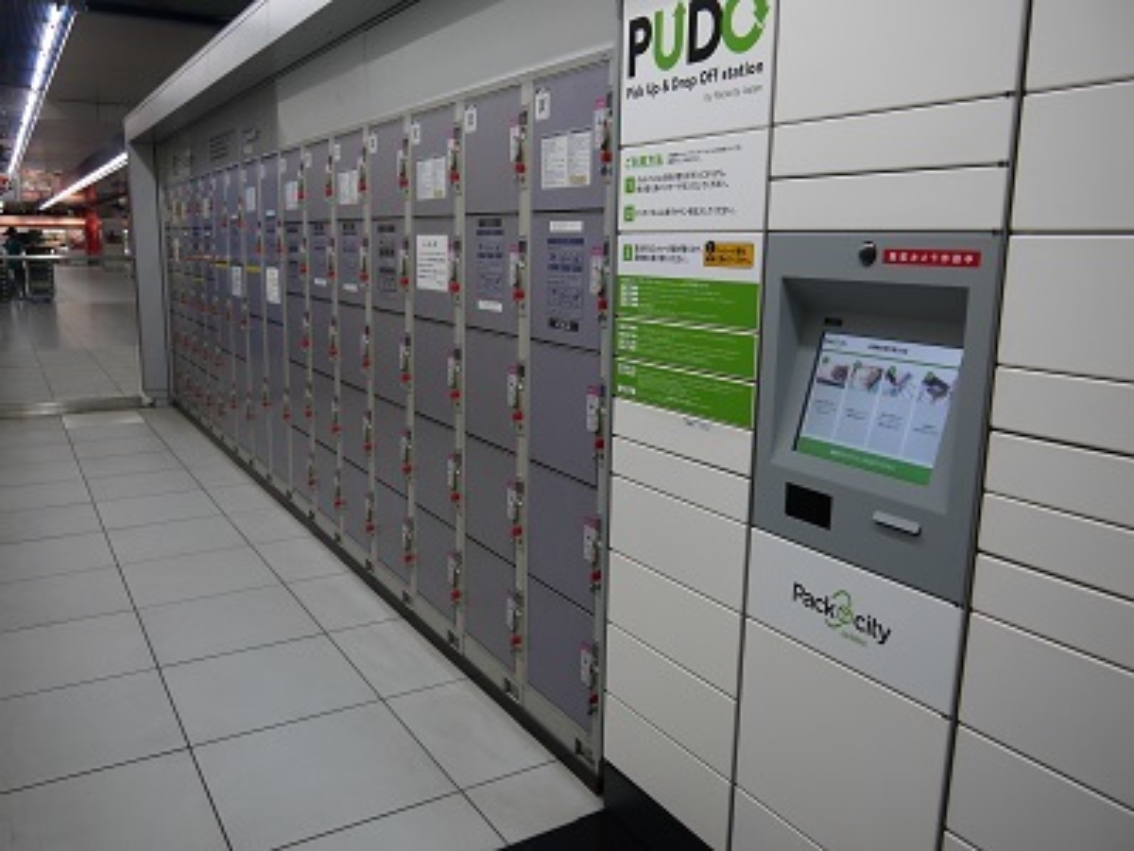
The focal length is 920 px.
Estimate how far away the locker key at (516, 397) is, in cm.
263.6
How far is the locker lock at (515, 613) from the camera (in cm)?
282.0
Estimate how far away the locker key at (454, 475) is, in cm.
305.1
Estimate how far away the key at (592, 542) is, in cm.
237.2
